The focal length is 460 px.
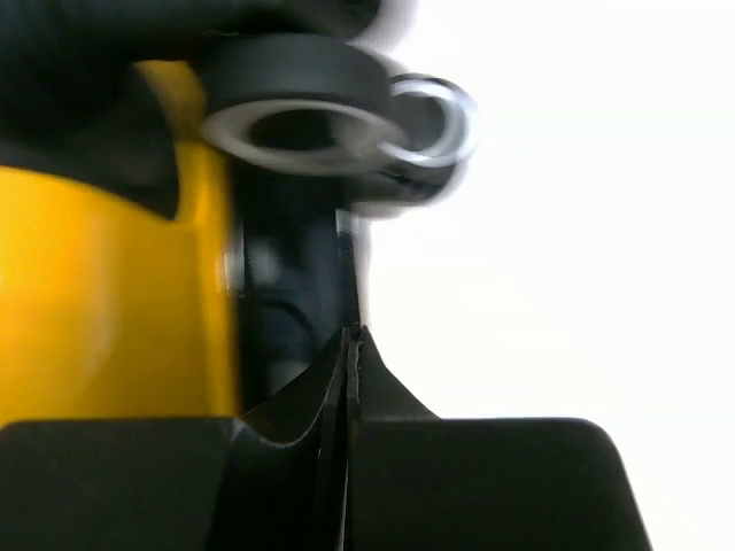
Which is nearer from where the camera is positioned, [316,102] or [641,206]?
[316,102]

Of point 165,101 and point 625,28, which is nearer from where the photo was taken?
point 165,101

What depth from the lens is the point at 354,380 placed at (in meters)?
0.10

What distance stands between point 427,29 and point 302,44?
7.60 inches

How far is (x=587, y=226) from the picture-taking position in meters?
0.28

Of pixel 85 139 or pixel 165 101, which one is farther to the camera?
pixel 165 101

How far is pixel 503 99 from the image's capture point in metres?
0.28

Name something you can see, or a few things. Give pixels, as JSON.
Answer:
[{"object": "caster wheel", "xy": [333, 126]}]

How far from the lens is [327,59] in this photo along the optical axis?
11.2 centimetres

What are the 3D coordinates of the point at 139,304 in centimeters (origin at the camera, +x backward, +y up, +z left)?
(-10.6, -0.6, 5.4)

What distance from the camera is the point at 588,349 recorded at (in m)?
0.27

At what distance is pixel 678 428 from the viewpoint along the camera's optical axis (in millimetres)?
268

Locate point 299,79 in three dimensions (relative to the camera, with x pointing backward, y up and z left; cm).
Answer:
(-10.9, 4.8, 1.7)

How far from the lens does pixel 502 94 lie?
28.0cm

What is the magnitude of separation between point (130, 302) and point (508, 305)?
0.728 ft

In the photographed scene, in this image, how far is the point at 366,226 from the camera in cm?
27.7

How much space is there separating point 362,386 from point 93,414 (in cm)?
5.5

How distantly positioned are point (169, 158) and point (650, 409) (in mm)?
289
